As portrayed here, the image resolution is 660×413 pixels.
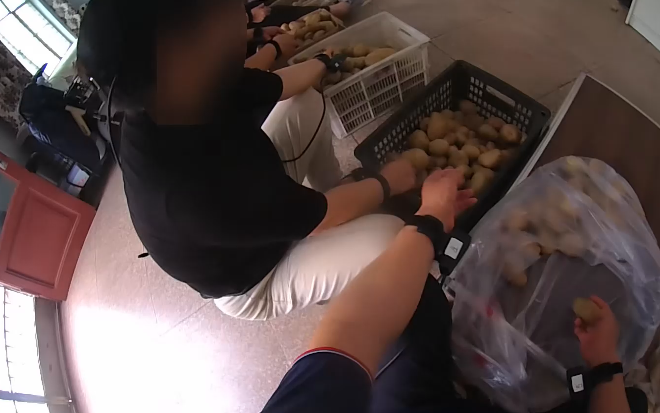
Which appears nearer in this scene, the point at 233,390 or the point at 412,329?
the point at 412,329

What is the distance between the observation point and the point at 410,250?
394mm

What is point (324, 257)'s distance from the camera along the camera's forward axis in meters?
0.58

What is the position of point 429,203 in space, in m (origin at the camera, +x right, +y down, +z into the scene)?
(0.157, -0.006, 0.459)

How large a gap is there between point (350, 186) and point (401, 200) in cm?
16.9

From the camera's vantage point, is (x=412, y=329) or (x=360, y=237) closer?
(x=412, y=329)

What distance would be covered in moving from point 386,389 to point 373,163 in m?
0.64

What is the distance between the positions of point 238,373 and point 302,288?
70.4 centimetres

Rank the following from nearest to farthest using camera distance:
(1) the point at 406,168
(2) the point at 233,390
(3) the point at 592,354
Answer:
(3) the point at 592,354
(1) the point at 406,168
(2) the point at 233,390

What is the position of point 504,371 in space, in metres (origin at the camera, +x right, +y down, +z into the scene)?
(0.312, 0.299, 0.420)

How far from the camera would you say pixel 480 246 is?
529mm

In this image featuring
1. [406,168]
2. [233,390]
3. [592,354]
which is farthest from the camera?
[233,390]

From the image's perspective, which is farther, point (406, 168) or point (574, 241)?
point (406, 168)

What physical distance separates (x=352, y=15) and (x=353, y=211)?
5.433 ft

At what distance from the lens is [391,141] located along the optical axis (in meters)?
0.89

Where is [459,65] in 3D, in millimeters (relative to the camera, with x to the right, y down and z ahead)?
(407, -476, 853)

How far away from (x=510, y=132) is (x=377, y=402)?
0.84 metres

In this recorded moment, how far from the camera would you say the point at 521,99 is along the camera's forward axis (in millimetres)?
747

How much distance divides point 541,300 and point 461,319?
20.1 centimetres

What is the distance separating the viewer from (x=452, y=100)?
101.4 cm

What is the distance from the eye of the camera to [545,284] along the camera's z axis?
0.53 metres

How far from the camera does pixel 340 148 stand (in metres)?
1.24

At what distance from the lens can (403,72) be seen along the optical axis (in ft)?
3.59
